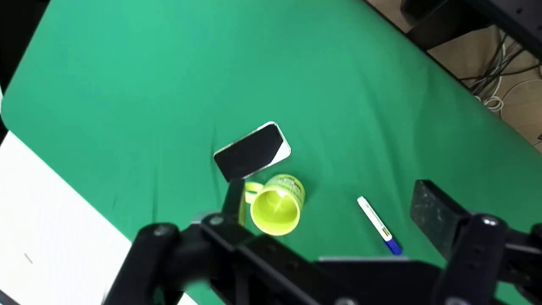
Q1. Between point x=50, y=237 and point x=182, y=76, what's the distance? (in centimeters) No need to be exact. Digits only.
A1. 56

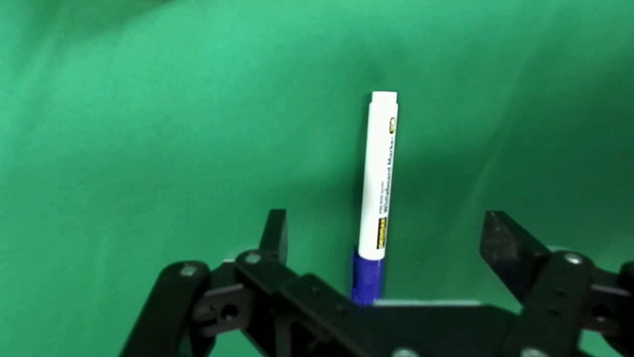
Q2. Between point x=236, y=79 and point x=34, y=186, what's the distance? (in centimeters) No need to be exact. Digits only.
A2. 13

